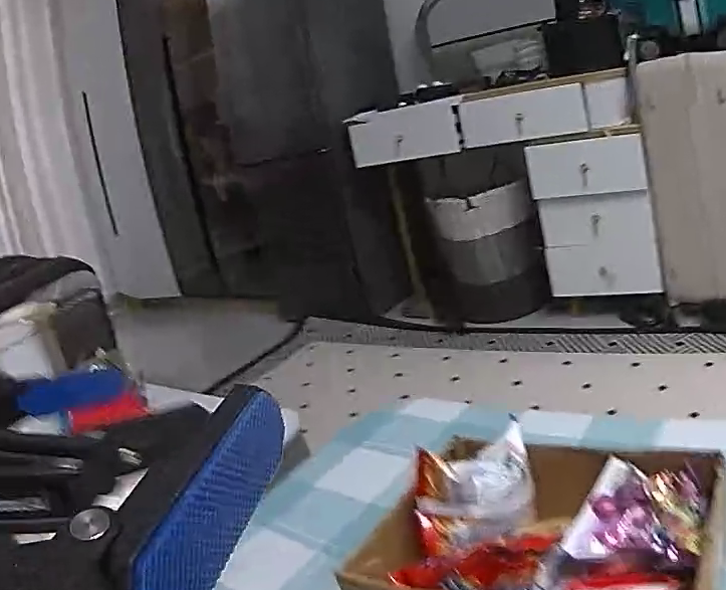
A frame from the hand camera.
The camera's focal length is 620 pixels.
Measured from the camera, the closer of the surface at <337, 330> and the surface at <199, 237> is the surface at <337, 330>.
In the comparison between the surface at <273, 551> and the surface at <233, 2>, the closer to the camera is the surface at <273, 551>.
The surface at <263, 23> is farther from the camera than the surface at <548, 264> by thirty-two centimetres.
The real-world distance between the surface at <337, 330> and the surface at <233, 2> is approximately one hundred forty-seven centimetres.
The distance from the camera to the surface at <559, 376> is one hundred seventy-six centimetres.
The Euclidean distance from the surface at <548, 264> to the surface at <559, 376> measures forty-four centimetres.
